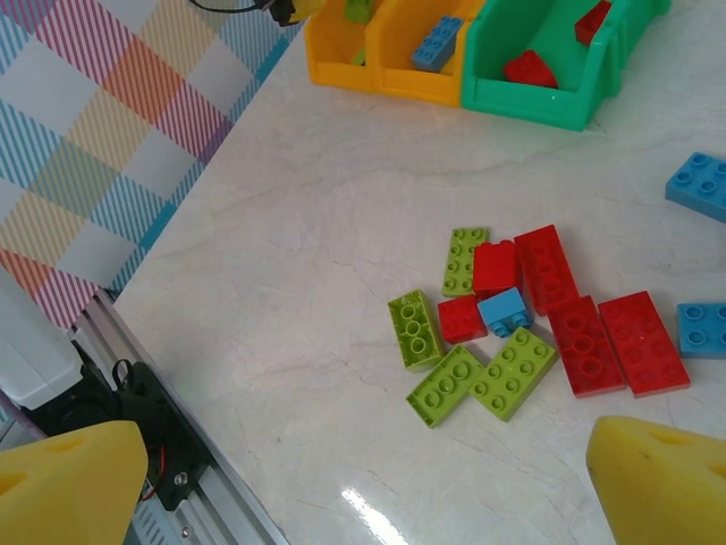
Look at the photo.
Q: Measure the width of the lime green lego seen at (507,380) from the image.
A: About 0.033 metres, judging by the image.
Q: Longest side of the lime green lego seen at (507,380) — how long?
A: About 0.062 metres, I think.
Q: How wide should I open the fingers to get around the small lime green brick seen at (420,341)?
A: That'd be about 0.035 metres.
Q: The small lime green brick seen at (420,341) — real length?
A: 0.067 metres.
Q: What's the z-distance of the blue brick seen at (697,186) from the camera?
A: 0.306 metres or so.
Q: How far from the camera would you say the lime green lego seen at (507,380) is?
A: Roughly 0.317 metres.
